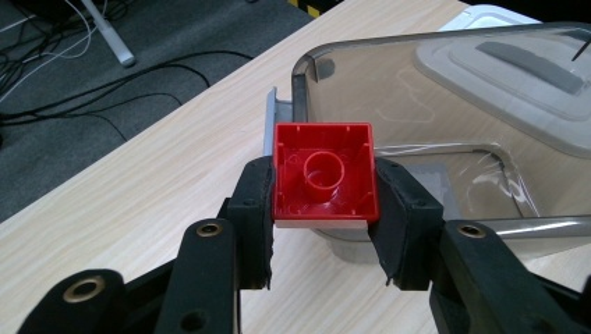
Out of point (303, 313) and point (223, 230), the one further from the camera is point (303, 313).
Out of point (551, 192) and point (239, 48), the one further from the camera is point (239, 48).
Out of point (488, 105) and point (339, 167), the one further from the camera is point (488, 105).
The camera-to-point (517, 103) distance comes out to 29.0 cm.
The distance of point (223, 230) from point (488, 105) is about 31.9 cm.
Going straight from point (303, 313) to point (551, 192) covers 26.5 cm.
